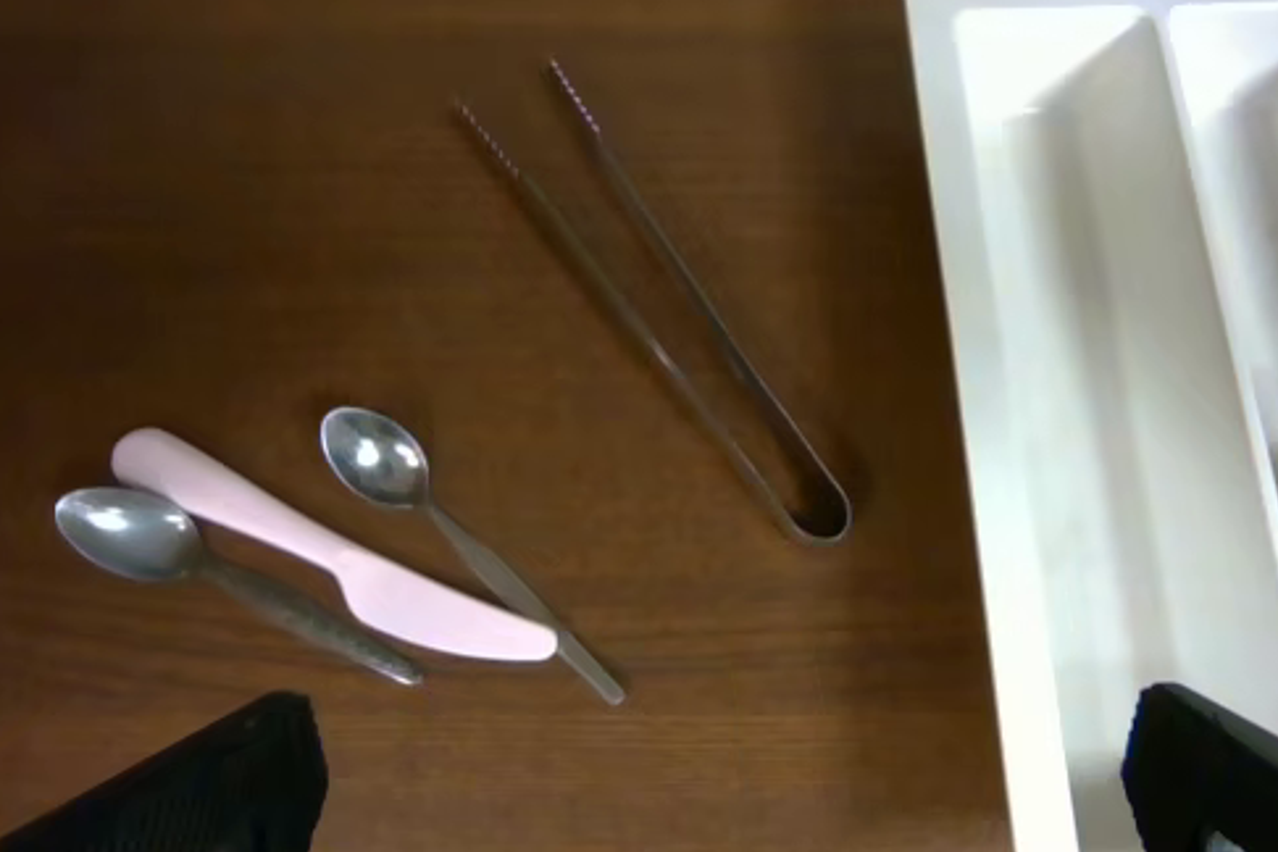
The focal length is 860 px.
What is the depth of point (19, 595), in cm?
29.3
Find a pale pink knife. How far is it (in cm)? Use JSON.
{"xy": [408, 606], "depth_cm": 29.1}
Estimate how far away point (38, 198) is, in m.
0.335
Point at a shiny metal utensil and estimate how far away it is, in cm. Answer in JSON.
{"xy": [819, 524], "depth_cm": 30.4}
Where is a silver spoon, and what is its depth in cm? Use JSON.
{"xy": [124, 524], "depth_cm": 28.3}
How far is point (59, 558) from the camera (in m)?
0.296
